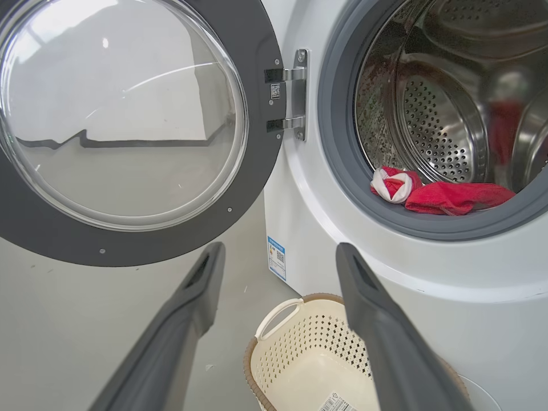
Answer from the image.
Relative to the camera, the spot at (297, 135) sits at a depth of 21in.
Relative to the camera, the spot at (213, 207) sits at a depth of 19in.
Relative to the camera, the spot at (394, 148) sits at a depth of 29in.
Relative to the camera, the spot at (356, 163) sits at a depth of 20in.
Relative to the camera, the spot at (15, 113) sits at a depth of 12in.
